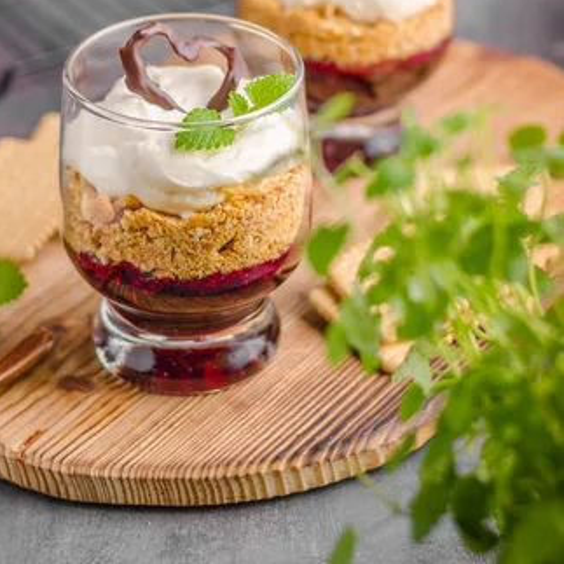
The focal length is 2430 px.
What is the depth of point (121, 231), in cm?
66.9
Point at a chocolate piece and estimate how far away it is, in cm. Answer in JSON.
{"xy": [185, 55], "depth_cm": 68.8}
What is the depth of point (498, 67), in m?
0.867
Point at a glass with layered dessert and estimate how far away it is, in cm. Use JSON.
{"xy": [184, 192], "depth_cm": 66.1}
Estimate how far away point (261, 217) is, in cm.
67.1
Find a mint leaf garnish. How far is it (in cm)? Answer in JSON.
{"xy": [240, 105], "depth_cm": 66.8}
